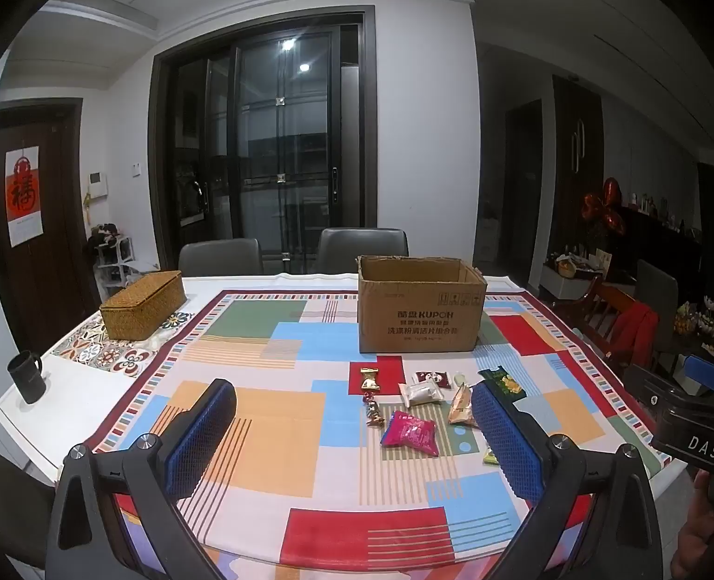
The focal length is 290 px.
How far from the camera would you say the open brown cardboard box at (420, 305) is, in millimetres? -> 492 millimetres
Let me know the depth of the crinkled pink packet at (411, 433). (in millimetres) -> 329 millimetres
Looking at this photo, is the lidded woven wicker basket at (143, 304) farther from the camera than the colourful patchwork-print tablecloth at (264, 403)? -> yep
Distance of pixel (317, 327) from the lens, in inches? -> 24.9 inches
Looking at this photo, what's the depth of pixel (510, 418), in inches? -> 3.0 inches
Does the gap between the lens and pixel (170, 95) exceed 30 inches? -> yep
